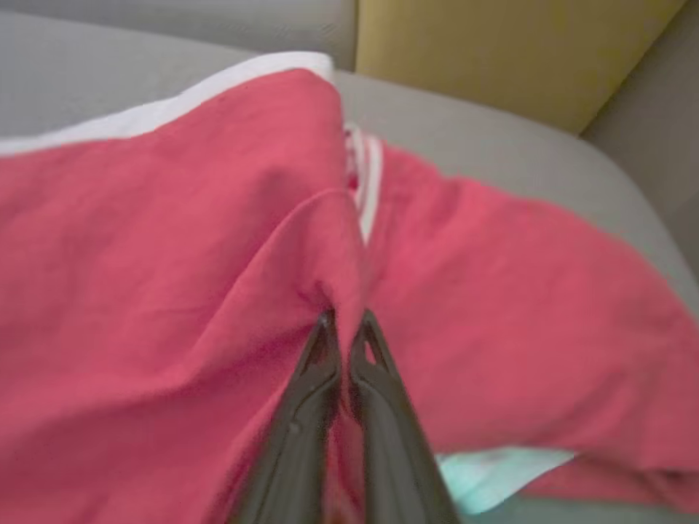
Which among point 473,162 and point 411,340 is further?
point 473,162

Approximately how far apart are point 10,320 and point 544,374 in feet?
0.666

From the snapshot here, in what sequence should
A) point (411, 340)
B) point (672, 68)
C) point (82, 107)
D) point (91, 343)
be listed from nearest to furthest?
1. point (91, 343)
2. point (411, 340)
3. point (82, 107)
4. point (672, 68)

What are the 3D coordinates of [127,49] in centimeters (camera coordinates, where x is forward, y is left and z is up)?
(28.0, 17.1, 16.4)

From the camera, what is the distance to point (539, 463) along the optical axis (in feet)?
0.472

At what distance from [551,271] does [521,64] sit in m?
0.329

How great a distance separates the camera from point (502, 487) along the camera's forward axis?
0.135 metres

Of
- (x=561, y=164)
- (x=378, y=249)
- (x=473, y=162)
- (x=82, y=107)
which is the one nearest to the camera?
(x=378, y=249)

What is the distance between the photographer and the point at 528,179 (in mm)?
290

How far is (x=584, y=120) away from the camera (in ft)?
1.540

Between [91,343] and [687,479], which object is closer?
[91,343]

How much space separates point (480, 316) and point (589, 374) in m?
0.051

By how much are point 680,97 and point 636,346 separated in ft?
1.152

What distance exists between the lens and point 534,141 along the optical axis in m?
0.352

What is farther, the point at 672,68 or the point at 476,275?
the point at 672,68

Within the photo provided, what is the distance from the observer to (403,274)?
0.164 m

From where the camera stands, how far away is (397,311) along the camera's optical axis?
0.496 feet

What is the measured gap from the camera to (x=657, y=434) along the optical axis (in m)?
0.149

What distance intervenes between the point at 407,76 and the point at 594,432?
41.3 cm

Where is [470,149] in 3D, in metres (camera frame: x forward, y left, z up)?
(0.299, -0.097, 0.090)

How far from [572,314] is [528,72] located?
354 mm

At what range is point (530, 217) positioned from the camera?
0.205 meters

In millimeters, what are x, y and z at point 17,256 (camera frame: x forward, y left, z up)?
(127, 123, 2)
